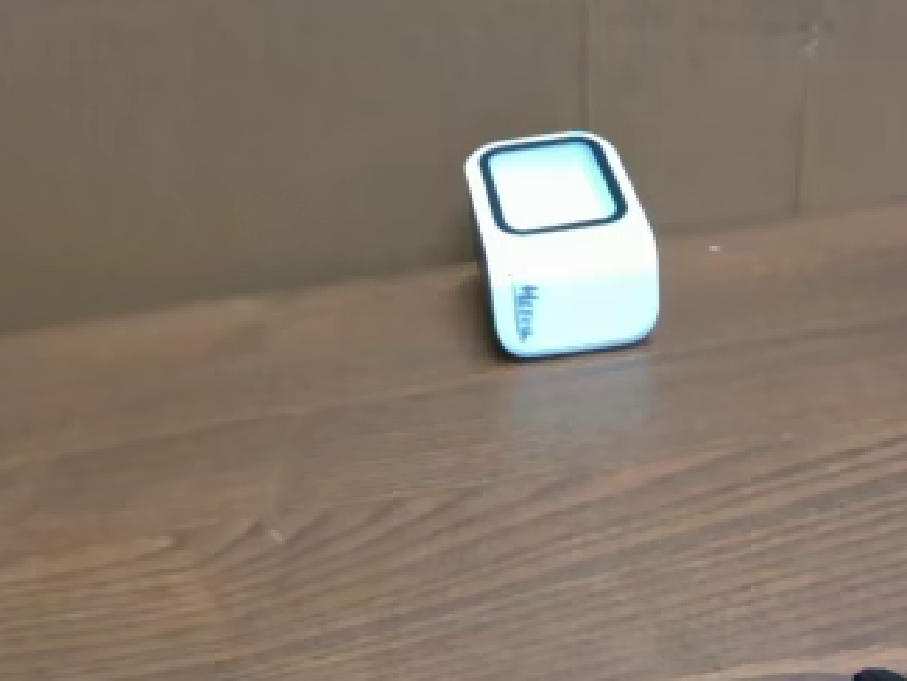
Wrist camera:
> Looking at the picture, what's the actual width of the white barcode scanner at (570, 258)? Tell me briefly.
Width-wise, the white barcode scanner at (570, 258) comes in at 88mm.
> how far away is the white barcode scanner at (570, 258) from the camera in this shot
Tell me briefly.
The white barcode scanner at (570, 258) has a depth from the camera of 470mm.
